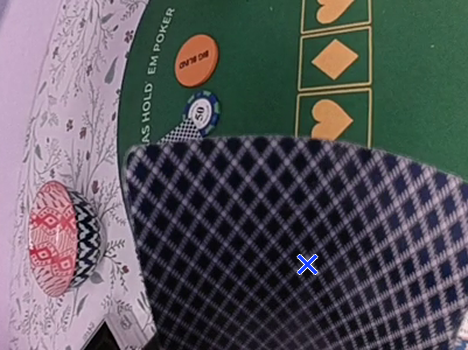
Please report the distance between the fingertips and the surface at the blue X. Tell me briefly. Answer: Estimated at 46 mm.
